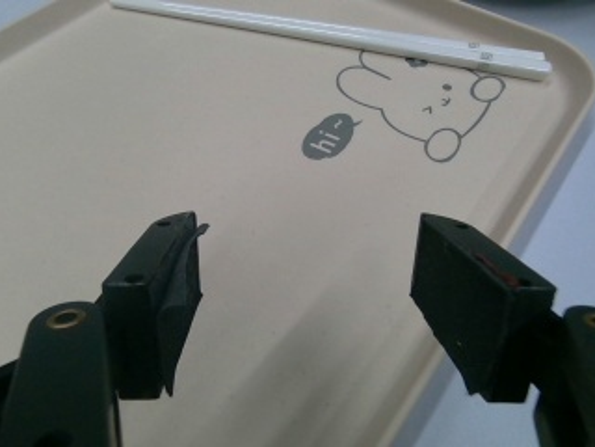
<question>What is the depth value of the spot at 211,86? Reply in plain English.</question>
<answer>Estimated at 9.6 in.</answer>
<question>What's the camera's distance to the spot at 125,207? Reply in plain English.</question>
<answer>The depth is 7.9 in.</answer>
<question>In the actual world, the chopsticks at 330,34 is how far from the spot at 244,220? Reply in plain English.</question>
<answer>Looks like 5.6 in.</answer>
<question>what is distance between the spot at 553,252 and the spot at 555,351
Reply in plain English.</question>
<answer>Around 6.1 in.</answer>
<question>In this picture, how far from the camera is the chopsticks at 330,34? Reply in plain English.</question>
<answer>Its depth is about 10.3 in.</answer>
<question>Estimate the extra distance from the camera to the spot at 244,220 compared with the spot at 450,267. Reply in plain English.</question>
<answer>Looks like 4.4 in.</answer>
